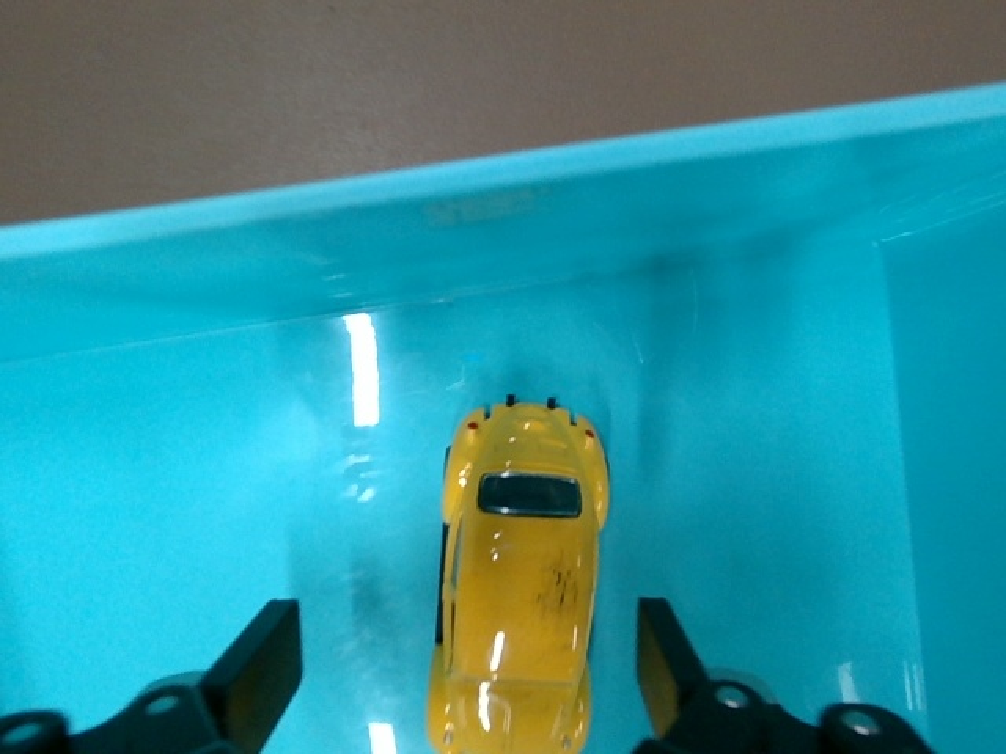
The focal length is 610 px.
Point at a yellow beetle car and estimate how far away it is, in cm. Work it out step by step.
Pixel: (519, 574)
Edge pixels: (442, 571), (595, 582)
Apparent size = √((595 - 442)² + (582 - 571)²) = 153 px
Actual size ≈ 3.5 cm
Depth = focal length · actual size / apparent size = 610 · 3.5 / 153 = 14.0 cm
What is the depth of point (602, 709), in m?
0.187
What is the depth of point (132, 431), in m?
0.175
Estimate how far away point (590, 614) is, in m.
0.137
